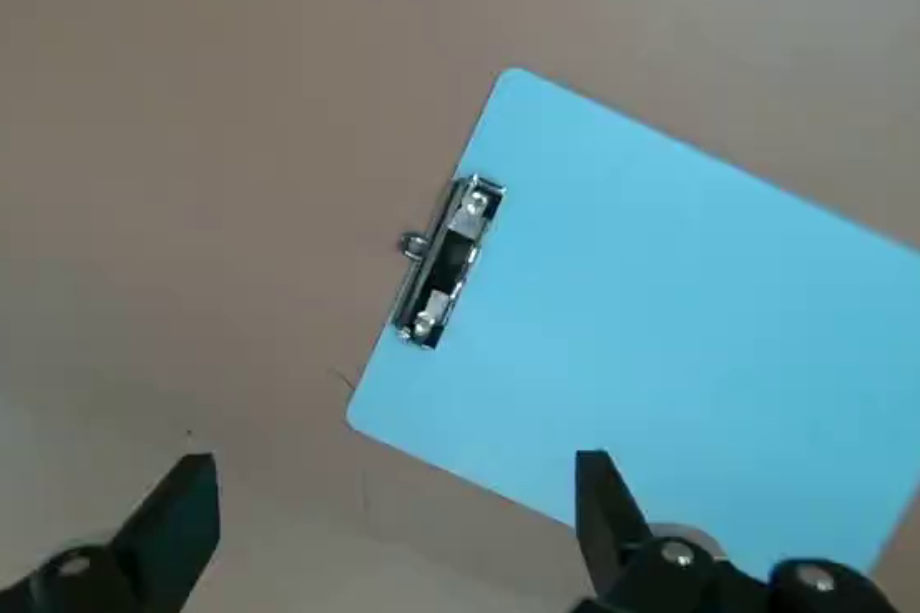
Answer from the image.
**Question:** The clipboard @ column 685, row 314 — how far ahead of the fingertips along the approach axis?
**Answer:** About 19 cm.

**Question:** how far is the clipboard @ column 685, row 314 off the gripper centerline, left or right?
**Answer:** Should be 14 cm right.

